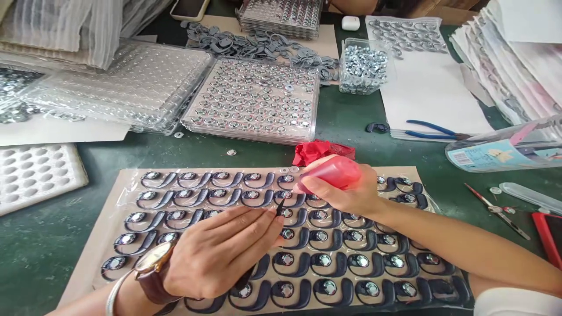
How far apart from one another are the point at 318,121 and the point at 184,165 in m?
0.290

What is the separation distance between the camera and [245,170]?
250 millimetres

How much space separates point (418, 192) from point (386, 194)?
0.204 feet

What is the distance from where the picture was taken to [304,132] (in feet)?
0.751

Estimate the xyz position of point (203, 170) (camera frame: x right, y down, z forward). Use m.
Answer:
(-0.148, 0.034, 0.243)

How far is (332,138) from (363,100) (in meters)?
0.172

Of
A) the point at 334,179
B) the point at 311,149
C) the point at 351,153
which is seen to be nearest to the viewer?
the point at 334,179

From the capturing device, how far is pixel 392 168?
0.901ft

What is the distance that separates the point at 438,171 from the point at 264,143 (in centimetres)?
36.8

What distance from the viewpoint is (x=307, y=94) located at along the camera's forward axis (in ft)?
0.833

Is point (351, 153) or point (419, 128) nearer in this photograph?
point (351, 153)

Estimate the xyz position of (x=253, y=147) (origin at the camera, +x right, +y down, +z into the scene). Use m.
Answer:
(-0.066, -0.023, 0.271)

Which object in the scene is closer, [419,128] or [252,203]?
[252,203]

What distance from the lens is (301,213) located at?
0.735ft

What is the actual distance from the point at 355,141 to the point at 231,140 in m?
0.261

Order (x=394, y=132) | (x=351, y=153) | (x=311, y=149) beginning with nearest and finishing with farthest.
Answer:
1. (x=311, y=149)
2. (x=351, y=153)
3. (x=394, y=132)

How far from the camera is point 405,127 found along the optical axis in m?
0.314

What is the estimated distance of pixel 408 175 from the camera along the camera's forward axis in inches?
10.61

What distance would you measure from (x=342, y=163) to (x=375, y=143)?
0.715 ft

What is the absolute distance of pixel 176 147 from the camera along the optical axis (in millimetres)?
259

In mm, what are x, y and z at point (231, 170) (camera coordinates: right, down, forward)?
(-100, 34, 247)

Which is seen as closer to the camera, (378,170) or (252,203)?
(252,203)

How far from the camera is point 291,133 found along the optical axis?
228mm
